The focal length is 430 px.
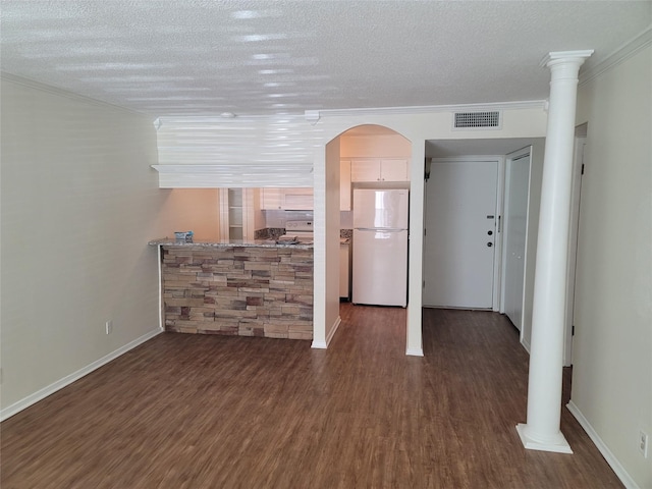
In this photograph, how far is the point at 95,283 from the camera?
12.3ft

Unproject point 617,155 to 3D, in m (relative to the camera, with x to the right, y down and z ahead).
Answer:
(1.65, -0.50, 2.45)

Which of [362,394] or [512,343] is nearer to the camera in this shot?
[362,394]

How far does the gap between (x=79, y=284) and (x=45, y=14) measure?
221 cm

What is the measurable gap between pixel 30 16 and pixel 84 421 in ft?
8.02

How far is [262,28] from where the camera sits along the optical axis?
2.16 m

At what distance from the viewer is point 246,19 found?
207cm

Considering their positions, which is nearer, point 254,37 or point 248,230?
point 254,37

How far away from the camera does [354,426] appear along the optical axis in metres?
2.88

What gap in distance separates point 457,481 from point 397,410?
0.81 metres

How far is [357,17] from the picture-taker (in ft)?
6.69

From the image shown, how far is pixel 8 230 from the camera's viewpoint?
9.59ft

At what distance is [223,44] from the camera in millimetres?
2379

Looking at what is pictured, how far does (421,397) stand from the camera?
3.30m

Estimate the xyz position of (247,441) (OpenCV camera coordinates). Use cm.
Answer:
(-49, 122, 269)

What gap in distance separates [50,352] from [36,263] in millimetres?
705

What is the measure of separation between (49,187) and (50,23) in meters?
1.48

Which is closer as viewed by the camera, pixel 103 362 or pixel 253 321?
pixel 103 362

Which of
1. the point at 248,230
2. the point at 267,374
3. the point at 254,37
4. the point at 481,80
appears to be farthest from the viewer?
the point at 248,230

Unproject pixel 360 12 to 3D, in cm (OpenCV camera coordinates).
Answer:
(16, -106, 199)

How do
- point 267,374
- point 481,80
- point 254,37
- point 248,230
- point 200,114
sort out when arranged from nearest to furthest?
1. point 254,37
2. point 481,80
3. point 267,374
4. point 200,114
5. point 248,230

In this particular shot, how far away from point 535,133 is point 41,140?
3981mm

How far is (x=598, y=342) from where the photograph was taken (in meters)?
2.63
